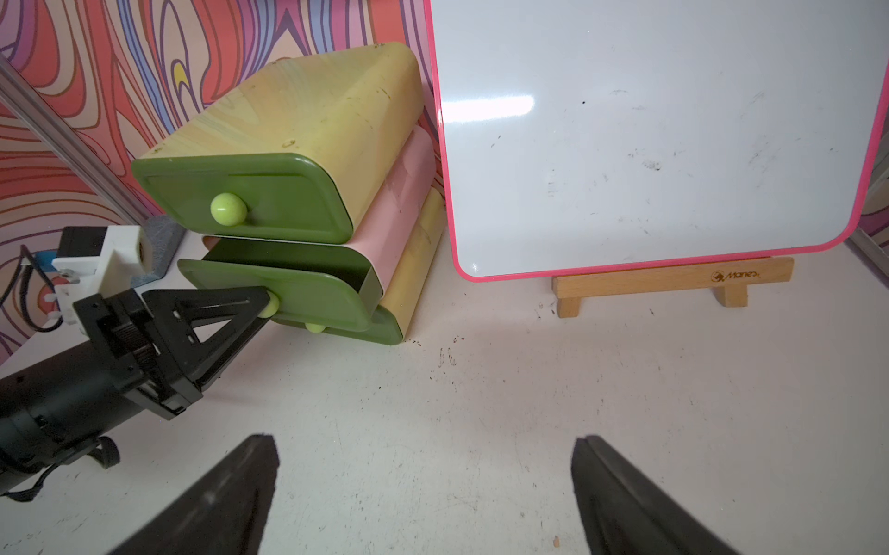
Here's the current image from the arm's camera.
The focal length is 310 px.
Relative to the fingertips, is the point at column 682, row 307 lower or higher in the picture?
higher
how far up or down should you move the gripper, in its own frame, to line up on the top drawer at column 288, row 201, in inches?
1.2 up
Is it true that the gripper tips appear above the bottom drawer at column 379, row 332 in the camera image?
no
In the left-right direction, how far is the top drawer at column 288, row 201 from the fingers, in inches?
4.2 left
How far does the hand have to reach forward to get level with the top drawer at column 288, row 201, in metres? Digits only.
0.169
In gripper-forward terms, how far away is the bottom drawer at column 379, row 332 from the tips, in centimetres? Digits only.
22.0
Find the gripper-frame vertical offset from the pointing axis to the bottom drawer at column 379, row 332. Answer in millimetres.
117 down
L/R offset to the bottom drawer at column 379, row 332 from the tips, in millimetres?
57 left
